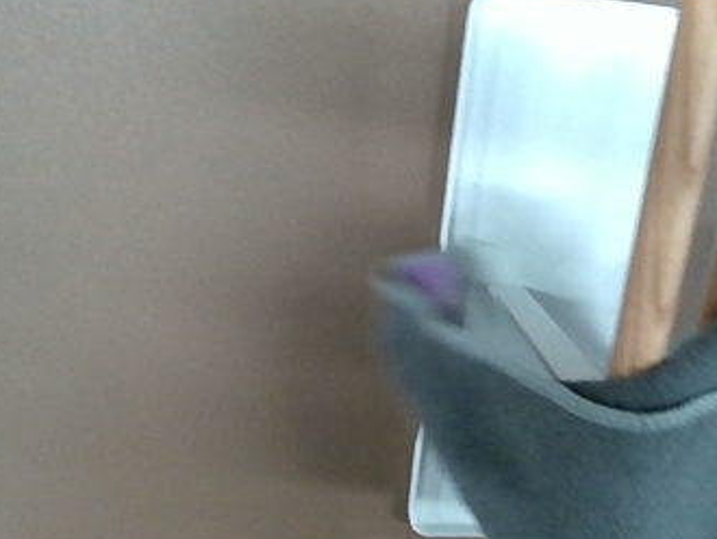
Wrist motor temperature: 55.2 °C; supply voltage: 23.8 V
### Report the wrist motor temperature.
55.2 °C

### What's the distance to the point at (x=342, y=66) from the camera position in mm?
330 mm

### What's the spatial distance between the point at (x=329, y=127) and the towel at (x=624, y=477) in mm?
176 mm

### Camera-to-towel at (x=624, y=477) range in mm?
239 mm

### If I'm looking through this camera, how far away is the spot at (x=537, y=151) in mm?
342 mm

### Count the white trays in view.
One white tray

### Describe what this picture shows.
A blurry dark grey cloth hangs over a shallow white tray on a plain brown surface, with a patch of purple at the cloth's edge and a strip of wood on the right.

